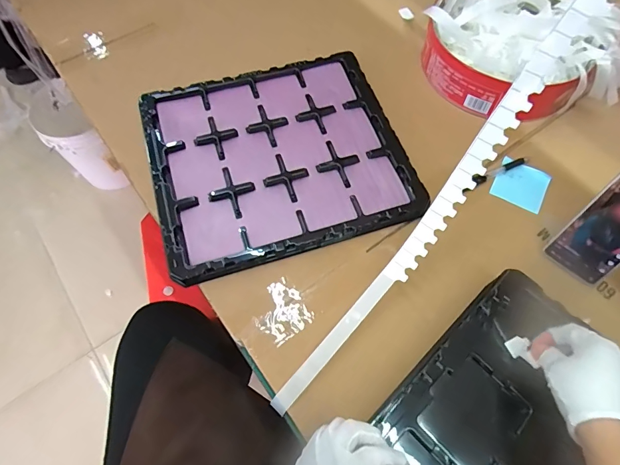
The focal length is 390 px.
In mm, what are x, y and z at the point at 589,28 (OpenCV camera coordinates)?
(455, -331, 628)

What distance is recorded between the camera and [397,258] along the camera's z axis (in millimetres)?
504

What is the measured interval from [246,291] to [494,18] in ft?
2.028

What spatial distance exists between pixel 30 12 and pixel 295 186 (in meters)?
0.653

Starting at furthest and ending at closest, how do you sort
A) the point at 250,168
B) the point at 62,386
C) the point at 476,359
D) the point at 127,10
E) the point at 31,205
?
the point at 31,205 → the point at 62,386 → the point at 127,10 → the point at 250,168 → the point at 476,359

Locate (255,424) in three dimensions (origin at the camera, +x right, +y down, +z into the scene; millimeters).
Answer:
(-71, 251, 517)

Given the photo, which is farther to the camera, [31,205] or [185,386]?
[31,205]

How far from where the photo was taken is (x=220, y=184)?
0.588 m

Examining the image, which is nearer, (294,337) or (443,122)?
(294,337)

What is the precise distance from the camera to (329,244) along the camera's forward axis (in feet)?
1.814

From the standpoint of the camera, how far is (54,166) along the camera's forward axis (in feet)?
4.427

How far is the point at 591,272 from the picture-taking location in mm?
514

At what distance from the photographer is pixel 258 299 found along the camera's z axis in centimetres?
52.1

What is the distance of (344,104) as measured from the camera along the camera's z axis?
65.7cm

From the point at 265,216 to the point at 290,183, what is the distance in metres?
0.064

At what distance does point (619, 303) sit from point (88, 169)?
4.682ft

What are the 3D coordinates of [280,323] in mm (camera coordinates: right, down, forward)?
(-38, 118, 513)

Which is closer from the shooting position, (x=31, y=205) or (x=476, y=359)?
(x=476, y=359)

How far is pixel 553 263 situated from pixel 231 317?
445 mm

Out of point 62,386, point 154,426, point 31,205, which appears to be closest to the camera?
point 154,426

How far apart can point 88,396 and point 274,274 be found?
0.908 m

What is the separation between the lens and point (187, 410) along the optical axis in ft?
1.675

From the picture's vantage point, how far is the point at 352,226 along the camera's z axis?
0.551 meters
